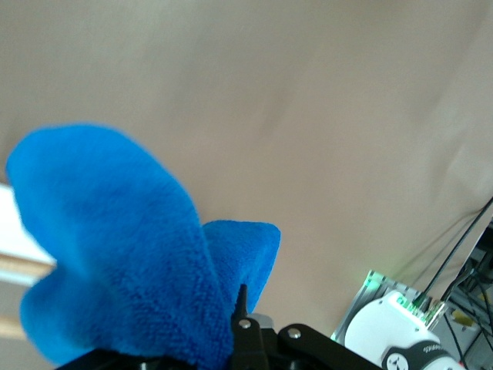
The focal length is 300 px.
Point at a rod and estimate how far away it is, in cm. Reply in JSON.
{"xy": [19, 270], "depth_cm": 35.5}
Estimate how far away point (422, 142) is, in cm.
54.5
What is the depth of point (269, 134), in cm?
43.7
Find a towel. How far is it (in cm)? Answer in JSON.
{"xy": [123, 247], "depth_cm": 11.4}
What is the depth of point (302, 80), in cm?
43.4
